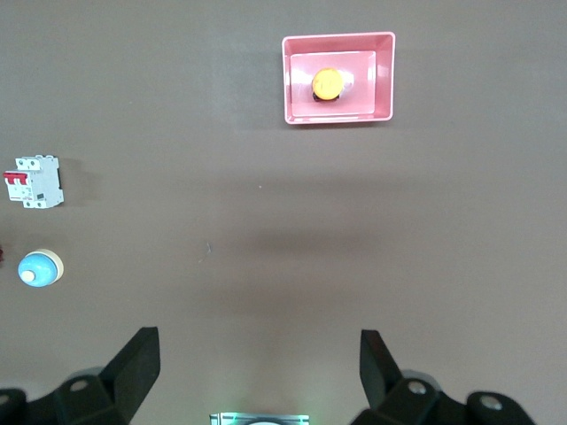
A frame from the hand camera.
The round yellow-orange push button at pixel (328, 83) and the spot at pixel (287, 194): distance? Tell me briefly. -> About 18.9 centimeters.
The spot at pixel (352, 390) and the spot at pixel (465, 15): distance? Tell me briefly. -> About 65.9 centimeters.
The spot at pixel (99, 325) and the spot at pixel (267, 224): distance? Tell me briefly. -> About 37.3 centimeters.
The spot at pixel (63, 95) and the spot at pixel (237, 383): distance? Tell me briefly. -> About 58.5 centimeters.
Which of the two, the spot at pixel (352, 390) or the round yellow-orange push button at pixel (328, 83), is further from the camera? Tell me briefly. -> It would be the spot at pixel (352, 390).
